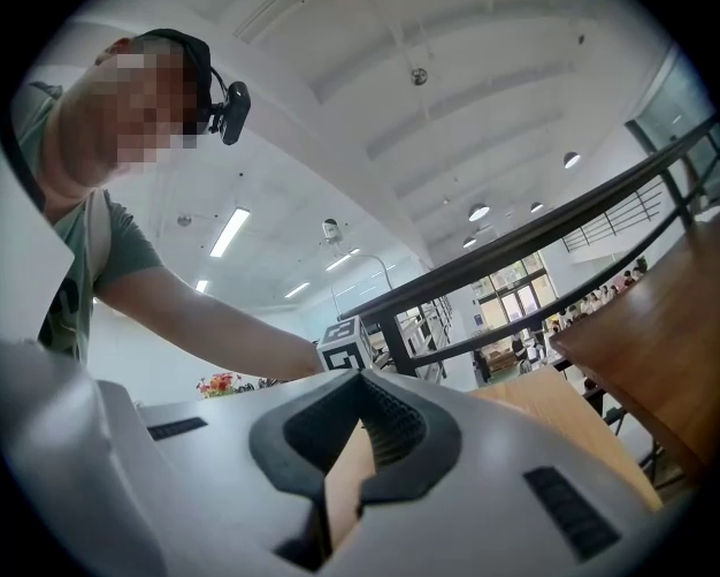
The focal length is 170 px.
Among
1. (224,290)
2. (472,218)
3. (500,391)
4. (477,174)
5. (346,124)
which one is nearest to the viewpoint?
(500,391)

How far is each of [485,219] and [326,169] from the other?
677.3 centimetres

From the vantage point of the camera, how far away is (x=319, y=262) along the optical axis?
602.3 cm

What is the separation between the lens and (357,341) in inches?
8.94

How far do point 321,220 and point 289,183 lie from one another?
1.465 metres

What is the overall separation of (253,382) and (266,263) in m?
3.838

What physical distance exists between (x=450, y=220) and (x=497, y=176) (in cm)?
223.2

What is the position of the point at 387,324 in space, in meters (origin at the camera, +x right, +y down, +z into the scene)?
(0.092, 0.122, 0.580)

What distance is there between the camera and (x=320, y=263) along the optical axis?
6.098 meters

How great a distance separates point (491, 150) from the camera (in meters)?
2.957

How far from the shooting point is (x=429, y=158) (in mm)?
3115

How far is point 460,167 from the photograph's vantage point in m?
3.449

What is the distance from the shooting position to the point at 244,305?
17.462 feet

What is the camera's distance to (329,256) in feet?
19.400

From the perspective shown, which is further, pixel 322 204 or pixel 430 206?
pixel 430 206

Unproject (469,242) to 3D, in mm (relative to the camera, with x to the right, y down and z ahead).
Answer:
(3778, -1582, 5279)

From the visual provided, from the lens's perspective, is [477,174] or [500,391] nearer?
[500,391]

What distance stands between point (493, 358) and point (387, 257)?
5.250 meters

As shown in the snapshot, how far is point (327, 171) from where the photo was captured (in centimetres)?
124.7

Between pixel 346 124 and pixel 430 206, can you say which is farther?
pixel 430 206

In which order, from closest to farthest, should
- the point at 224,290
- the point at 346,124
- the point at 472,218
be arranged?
the point at 346,124
the point at 472,218
the point at 224,290

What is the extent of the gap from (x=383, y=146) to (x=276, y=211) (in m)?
2.453

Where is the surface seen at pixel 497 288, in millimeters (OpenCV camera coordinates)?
(5671, 13, 6061)
